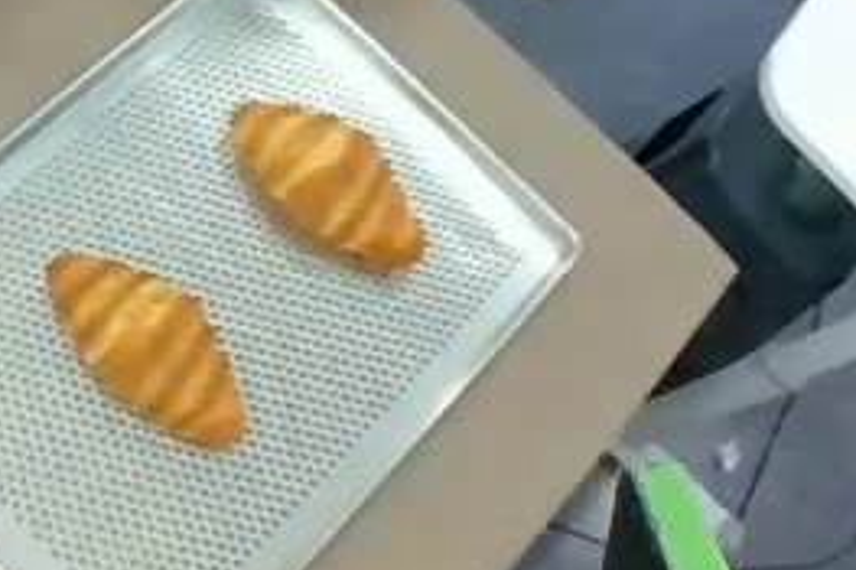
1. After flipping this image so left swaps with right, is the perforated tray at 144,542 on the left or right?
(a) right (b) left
(a) right
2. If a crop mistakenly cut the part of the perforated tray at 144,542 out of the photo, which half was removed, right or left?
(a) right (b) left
(b) left
